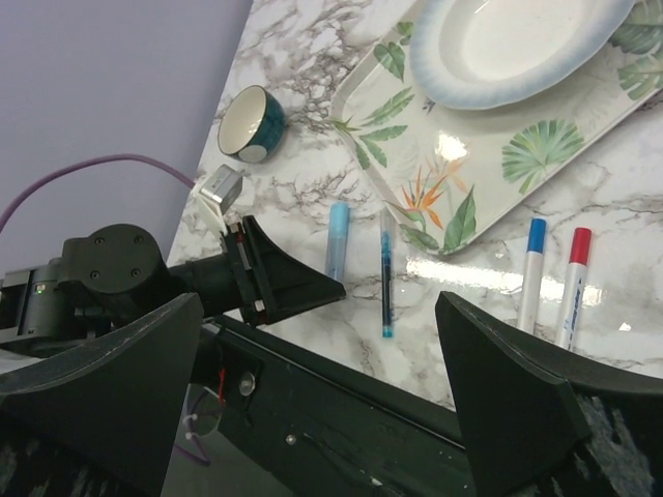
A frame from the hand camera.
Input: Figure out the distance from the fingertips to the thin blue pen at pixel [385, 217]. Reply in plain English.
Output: About 33.0 centimetres from the thin blue pen at pixel [385, 217].
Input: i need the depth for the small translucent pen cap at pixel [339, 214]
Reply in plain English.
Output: It's 49.1 centimetres away.
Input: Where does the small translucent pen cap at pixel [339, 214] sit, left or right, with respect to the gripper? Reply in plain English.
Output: Easy: right.
